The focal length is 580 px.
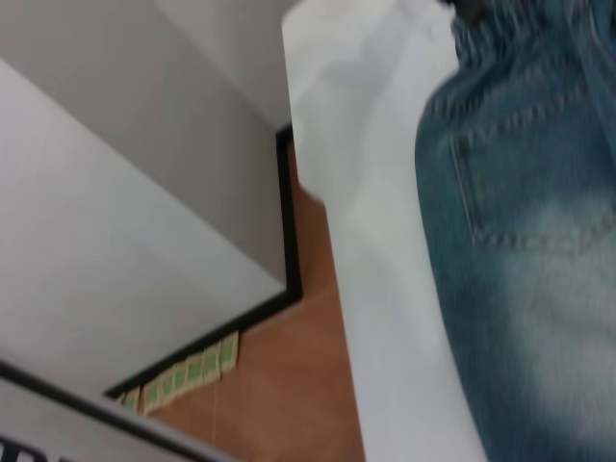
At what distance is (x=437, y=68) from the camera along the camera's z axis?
533 millimetres

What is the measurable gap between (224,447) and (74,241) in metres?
0.628

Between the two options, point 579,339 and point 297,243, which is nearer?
point 579,339

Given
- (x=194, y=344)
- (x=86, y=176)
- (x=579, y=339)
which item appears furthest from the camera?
(x=194, y=344)

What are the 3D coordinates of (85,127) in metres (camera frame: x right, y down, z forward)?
(-0.450, -0.206, 1.153)

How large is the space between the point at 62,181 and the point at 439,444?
1.118 metres

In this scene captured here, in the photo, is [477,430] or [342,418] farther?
[342,418]

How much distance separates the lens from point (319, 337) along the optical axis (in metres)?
1.499

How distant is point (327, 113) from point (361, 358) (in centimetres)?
30.0

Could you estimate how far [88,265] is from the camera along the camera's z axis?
56.45 inches

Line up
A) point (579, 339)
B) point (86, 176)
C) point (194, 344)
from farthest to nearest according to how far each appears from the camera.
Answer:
point (194, 344), point (86, 176), point (579, 339)

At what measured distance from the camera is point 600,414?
0.283 metres

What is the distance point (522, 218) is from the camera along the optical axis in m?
0.371

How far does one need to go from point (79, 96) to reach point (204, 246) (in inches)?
18.08

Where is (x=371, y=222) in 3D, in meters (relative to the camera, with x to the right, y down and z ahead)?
(0.045, -0.008, 0.461)

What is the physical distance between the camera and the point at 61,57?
3.802ft

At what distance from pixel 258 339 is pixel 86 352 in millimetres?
506

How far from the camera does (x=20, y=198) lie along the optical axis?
1253 millimetres

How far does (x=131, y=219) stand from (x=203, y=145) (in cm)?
29.5

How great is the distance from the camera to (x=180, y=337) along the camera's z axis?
170.6 cm

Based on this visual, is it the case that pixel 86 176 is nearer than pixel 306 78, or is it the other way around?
pixel 306 78

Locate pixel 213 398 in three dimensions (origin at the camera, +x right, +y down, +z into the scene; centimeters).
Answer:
(-27.7, 45.7, 160.4)

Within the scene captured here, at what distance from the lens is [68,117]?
1.133 meters
